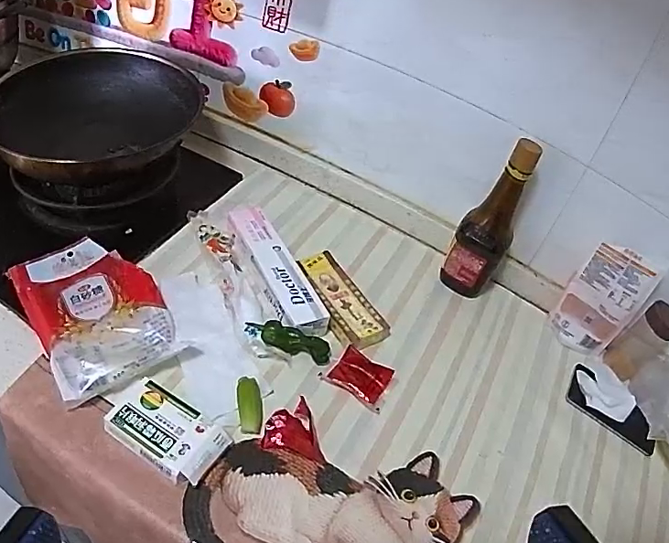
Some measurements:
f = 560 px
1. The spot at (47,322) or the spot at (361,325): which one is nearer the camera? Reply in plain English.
The spot at (47,322), I think.
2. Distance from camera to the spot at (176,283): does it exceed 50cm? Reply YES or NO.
YES.
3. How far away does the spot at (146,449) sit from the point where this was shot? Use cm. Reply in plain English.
It's about 50.5cm away.
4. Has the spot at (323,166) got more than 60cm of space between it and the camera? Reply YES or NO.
YES.
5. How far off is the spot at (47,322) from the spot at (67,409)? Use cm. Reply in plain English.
11.2cm
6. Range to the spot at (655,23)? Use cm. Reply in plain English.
Estimated at 53.6cm.
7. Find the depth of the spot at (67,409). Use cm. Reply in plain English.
Maybe 52.7cm.
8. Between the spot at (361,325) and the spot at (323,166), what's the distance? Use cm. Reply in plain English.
Looks like 30.3cm.
